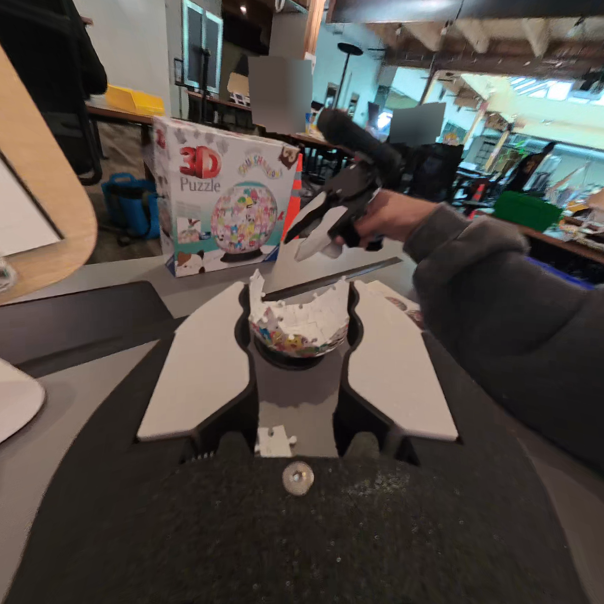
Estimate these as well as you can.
Query: Is the surface at <69, 428> out past 9 cm from the camera? True or false?
Result: true
Query: What's the depth of the surface at <370, 406> in this frame?
Result: I'd estimate 6.6 cm.
Query: Camera distance of the surface at <592, 494>?
Result: About 24.8 cm from the camera.
Query: How far back from the lens is the surface at <196, 161>?
Result: Approximately 30.3 cm.
